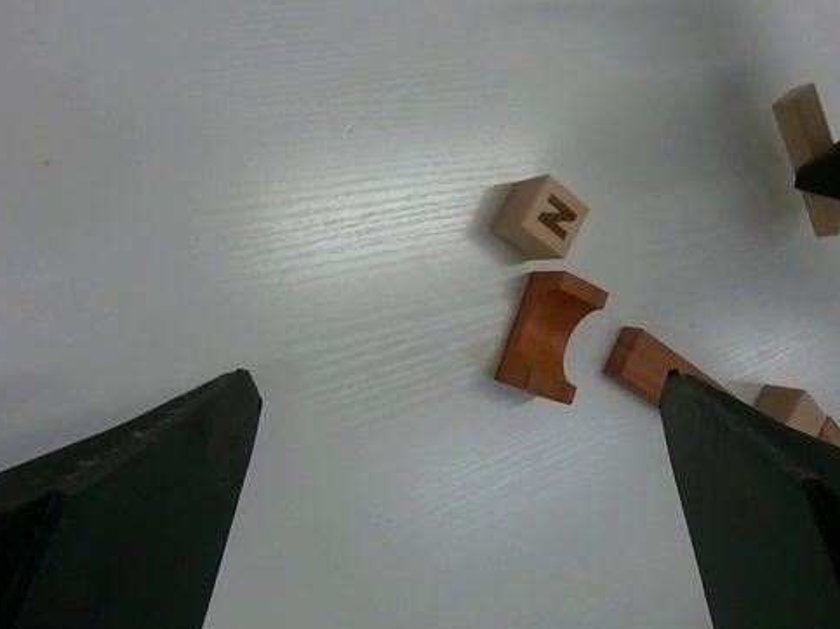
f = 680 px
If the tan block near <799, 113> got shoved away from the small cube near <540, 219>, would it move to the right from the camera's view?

yes

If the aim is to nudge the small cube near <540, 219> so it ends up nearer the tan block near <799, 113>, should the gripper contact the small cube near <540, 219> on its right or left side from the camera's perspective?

left

